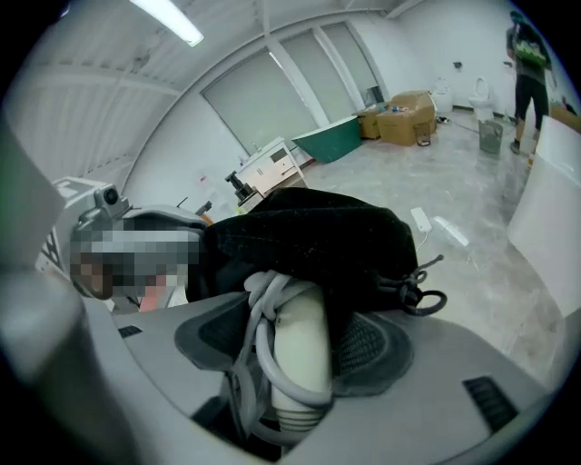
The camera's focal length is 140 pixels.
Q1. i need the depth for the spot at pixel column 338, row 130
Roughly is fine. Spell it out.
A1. One hundred ninety-two centimetres.

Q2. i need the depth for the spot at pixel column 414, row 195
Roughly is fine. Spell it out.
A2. Ninety-seven centimetres.

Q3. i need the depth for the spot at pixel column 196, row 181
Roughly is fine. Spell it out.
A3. Two hundred forty-eight centimetres.

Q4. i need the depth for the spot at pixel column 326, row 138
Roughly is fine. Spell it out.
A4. One hundred ninety-eight centimetres.

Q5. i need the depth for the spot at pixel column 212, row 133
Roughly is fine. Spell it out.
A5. Two hundred twenty-three centimetres.

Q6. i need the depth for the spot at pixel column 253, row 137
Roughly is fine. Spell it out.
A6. Two hundred forty-nine centimetres.

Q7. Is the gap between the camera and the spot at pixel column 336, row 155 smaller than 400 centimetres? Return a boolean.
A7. True

